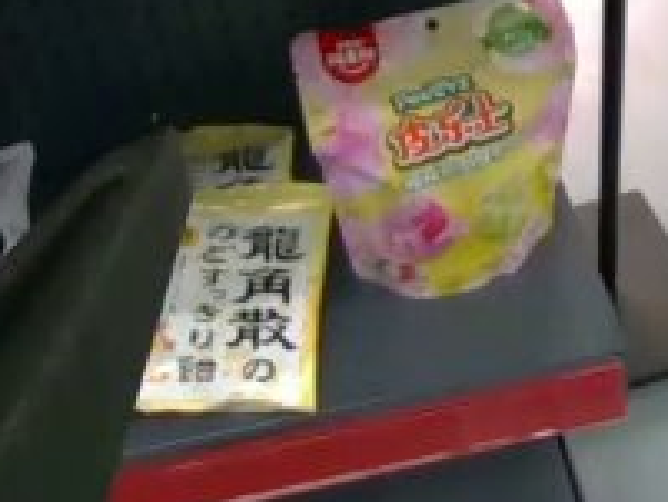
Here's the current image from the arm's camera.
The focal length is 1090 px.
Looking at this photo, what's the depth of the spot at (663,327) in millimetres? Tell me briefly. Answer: 1298 mm or so.
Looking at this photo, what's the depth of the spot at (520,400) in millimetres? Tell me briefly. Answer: 719 mm or so.
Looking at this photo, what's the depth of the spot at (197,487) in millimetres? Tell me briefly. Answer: 717 mm or so.
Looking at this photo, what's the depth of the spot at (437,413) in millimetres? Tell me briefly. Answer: 717 mm or so.
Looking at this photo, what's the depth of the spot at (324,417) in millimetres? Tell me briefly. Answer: 710 mm or so.
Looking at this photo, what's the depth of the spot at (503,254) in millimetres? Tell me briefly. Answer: 765 mm or so.
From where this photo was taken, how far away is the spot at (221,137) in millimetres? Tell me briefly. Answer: 881 mm, roughly.
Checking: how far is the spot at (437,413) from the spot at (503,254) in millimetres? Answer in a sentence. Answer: I'd say 125 mm.
